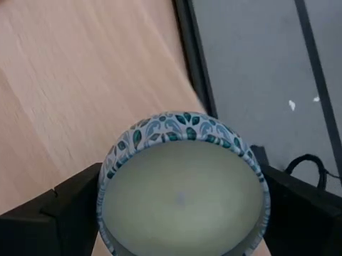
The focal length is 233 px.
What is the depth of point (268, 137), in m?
1.262
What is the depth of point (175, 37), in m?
0.299
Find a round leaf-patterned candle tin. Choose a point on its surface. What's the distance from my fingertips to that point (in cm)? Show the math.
Where the fingertips would meet: pixel (174, 170), depth ≈ 10.9 cm
Round leaf-patterned candle tin: pixel (183, 192), depth ≈ 9.1 cm
Forward = object depth - fingertip depth = 9.1 - 10.9 = -1.8 cm
Right of the fingertips ≈ 0.2 cm
Down from the fingertips ≈ 0.6 cm
Straight-line distance = sqrt(forward^2 + right^2 + down^2) = sqrt((-1.8)^2 + 0.2^2 + 0.6^2) = 1.9 cm
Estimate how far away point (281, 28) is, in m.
1.362
